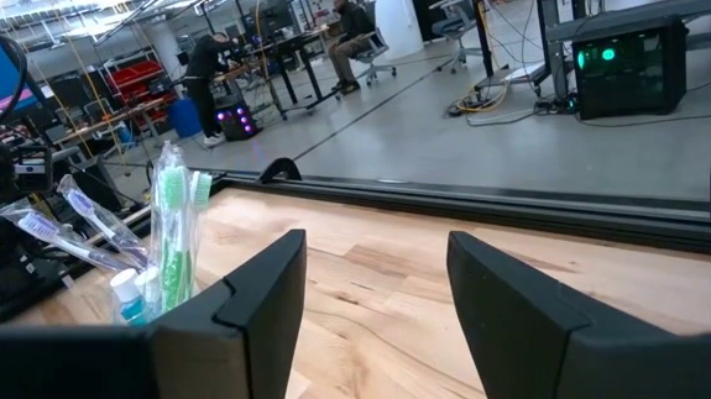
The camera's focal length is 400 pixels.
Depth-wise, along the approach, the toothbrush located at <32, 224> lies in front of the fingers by 234 mm.
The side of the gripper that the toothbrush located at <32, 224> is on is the left.
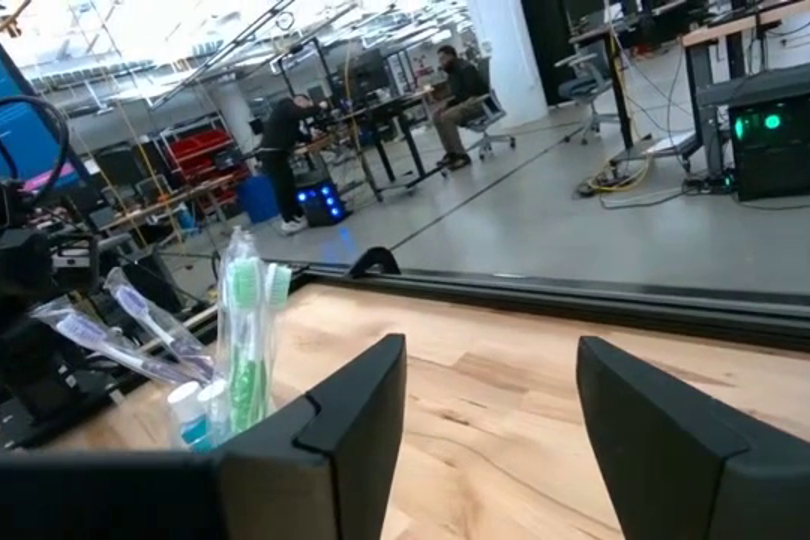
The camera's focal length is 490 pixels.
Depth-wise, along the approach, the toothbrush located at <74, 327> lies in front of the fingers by 233 mm.
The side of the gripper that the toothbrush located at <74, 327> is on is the left.
